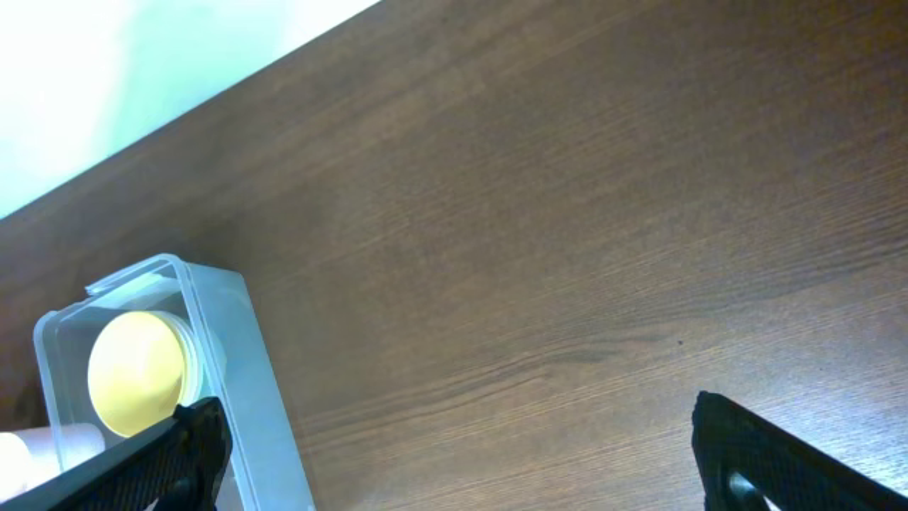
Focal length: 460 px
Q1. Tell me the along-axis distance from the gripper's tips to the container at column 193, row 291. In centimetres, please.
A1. 28 centimeters

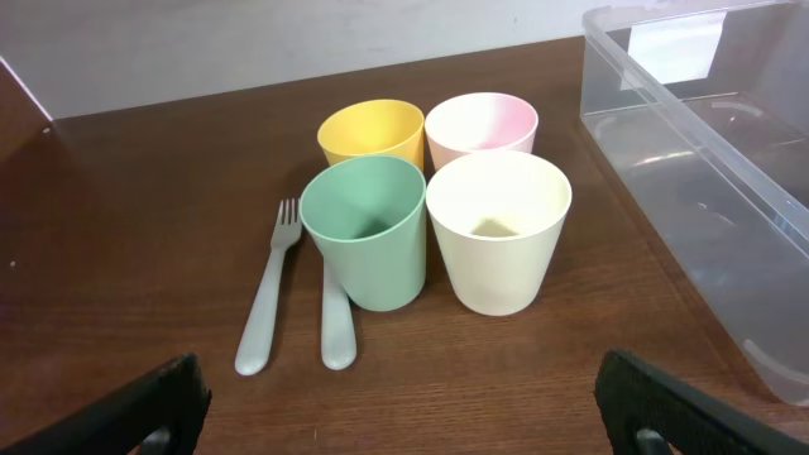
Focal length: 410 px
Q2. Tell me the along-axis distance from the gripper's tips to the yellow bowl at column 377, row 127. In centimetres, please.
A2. 26 centimeters

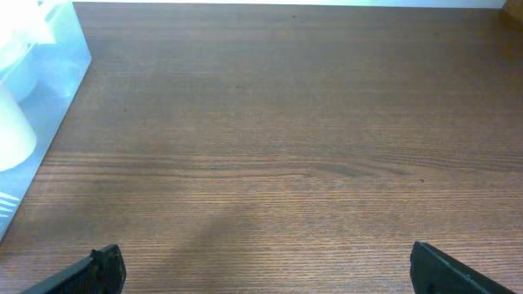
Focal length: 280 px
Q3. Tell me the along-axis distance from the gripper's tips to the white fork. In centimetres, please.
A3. 12 centimeters

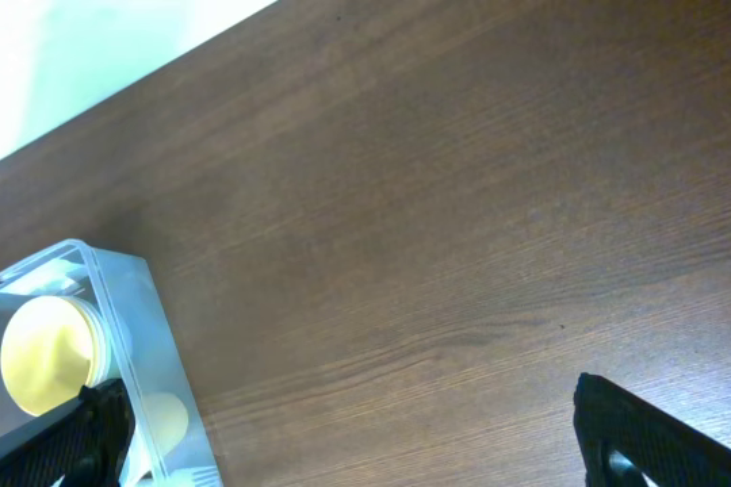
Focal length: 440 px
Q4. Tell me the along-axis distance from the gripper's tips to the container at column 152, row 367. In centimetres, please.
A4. 26 centimeters

